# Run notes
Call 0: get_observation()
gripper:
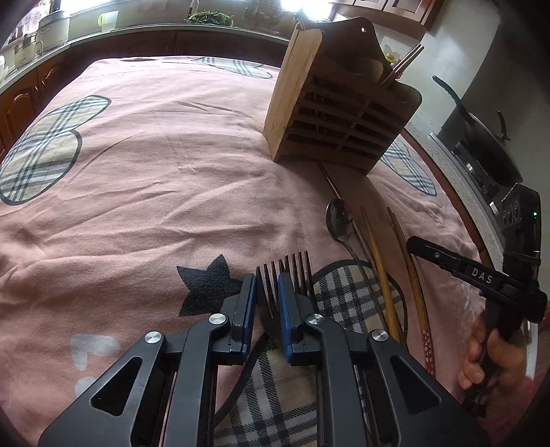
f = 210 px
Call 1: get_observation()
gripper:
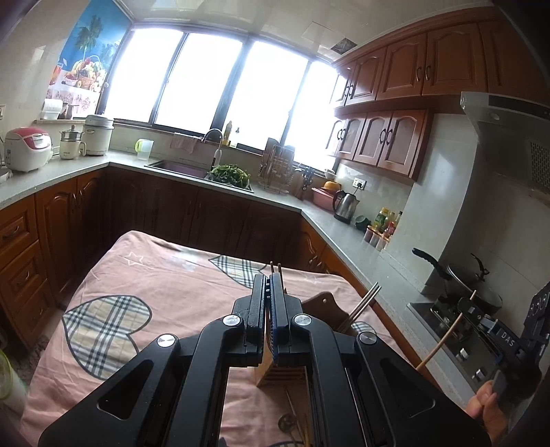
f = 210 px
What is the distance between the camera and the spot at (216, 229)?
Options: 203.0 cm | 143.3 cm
143.3 cm
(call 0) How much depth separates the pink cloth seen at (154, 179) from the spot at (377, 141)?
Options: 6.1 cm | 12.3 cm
6.1 cm
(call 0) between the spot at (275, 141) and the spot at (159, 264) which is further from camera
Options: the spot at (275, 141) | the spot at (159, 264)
the spot at (275, 141)
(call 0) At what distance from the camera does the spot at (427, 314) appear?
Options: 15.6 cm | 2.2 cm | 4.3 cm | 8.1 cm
15.6 cm
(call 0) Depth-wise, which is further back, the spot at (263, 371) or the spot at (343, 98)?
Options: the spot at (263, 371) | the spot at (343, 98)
the spot at (343, 98)
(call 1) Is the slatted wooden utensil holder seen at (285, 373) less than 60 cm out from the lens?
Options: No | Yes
Yes
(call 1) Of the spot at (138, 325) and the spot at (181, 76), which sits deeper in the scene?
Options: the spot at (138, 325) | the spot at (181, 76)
the spot at (181, 76)
